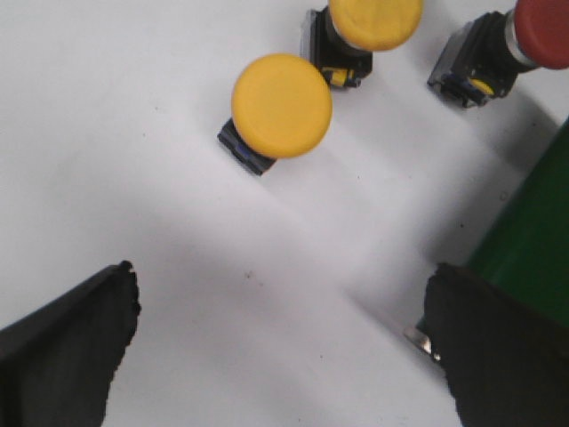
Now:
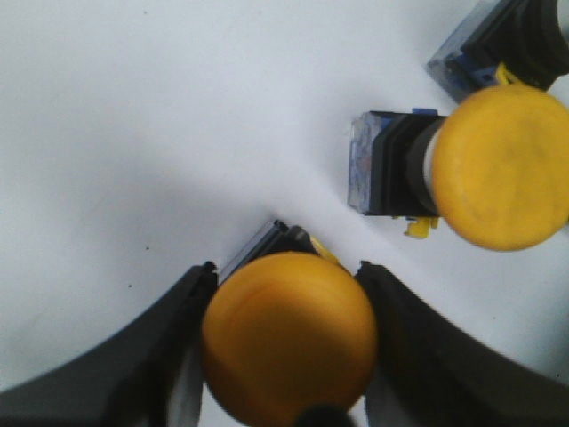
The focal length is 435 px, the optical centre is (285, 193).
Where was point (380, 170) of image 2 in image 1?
[313, 40]
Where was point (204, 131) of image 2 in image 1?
[195, 27]
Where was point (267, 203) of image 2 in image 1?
hidden
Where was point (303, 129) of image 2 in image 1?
[266, 30]
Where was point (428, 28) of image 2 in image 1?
out of view
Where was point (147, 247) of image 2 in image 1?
[153, 106]
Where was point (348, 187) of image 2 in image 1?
hidden
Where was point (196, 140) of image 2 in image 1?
[189, 33]
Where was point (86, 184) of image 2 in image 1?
[112, 59]
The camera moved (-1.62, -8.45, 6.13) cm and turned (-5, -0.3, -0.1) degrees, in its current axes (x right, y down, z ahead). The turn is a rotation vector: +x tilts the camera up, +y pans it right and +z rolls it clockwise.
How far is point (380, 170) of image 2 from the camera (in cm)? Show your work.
Same point in image 1: (313, 40)
Lens distortion: small
With the camera's turn undone = (313, 40) rotated by (5, 0.3, 0.1) degrees = (317, -4)
Parallax in y = -4 - 170 = -174 px
Pixels from centre = -4 - 193 = -197 px
Depth = (focal length * move down - pixels from centre * move ahead) / parallax = (435 * (-8.45) - (-197) * 6.13) / (-174) = (-3675.75 - (-1207.61)) / (-174) = -2468.14 / (-174) = 14.2 cm
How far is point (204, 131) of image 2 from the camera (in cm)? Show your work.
Same point in image 1: (195, 27)
Lens distortion: small
With the camera's turn undone = (195, 27) rotated by (5, 0.3, 0.1) degrees = (194, -18)
Parallax in y = -18 - 131 = -149 px
Pixels from centre = -18 - 193 = -211 px
Depth = (focal length * move down - pixels from centre * move ahead) / parallax = (435 * (-8.45) - (-211) * 6.13) / (-149) = (-3675.75 - (-1293.43)) / (-149) = -2382.32 / (-149) = 16.0 cm
